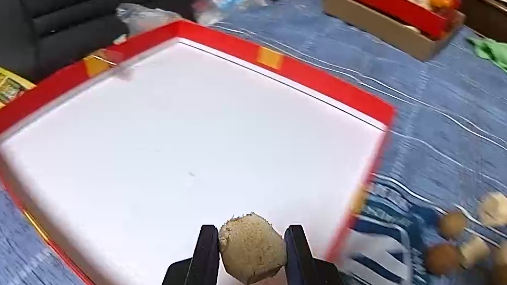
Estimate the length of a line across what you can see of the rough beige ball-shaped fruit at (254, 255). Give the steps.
Real size ≈ 2.5 cm
Edge pixels: (241, 216), (262, 279)
Size in pixels = √((262 − 241)² + (279 − 216)²) = 66 px
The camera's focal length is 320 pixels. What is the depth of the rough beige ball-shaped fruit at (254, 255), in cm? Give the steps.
Depth = focal length × real size ÷ size in pixels = 320 × 2.5 ÷ 66 = 12.1 cm
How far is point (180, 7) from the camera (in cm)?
104.9
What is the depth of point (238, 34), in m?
0.40
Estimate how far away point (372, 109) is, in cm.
28.3
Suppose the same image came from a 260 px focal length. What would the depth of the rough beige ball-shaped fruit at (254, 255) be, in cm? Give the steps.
Depth = focal length × real size ÷ size in pixels = 260 × 2.5 ÷ 66 = 9.8 cm
